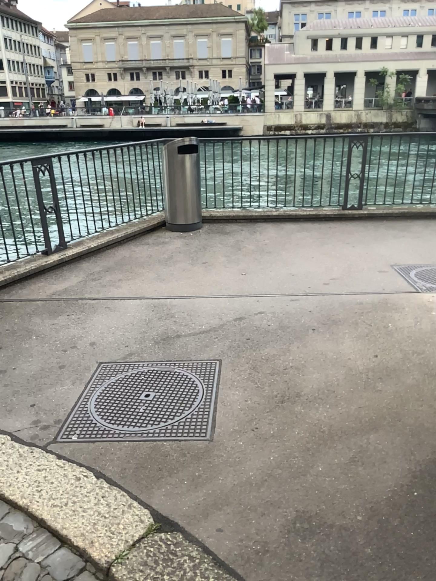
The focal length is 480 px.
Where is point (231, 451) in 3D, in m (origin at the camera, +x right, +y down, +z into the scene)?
(0.07, 0.82, 2.35)

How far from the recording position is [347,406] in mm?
2625

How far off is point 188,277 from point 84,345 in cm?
150

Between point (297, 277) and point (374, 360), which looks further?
point (297, 277)

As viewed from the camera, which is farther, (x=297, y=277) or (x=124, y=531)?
(x=297, y=277)

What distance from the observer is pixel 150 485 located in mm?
2160

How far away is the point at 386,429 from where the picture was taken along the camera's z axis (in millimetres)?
2412

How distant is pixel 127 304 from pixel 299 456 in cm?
231

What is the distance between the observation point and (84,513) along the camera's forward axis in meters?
2.03

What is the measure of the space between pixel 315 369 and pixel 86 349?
1616 millimetres

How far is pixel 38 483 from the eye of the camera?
2.21 metres

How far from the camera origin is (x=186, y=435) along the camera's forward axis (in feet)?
8.19

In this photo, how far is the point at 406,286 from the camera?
4.20 metres

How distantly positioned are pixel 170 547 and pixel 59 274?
11.6 ft

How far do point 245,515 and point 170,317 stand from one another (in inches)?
81.7

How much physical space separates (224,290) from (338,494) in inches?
98.7

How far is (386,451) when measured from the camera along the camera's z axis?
7.39 ft

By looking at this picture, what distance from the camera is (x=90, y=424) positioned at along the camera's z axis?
2625 millimetres

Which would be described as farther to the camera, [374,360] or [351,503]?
[374,360]

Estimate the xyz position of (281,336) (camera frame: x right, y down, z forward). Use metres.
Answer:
(0.46, 0.37, 3.46)

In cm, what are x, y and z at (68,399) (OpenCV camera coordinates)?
(-89, 69, 288)

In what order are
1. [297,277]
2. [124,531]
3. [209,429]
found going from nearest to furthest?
[124,531] → [209,429] → [297,277]

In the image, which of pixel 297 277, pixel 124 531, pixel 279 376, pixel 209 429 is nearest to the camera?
pixel 124 531
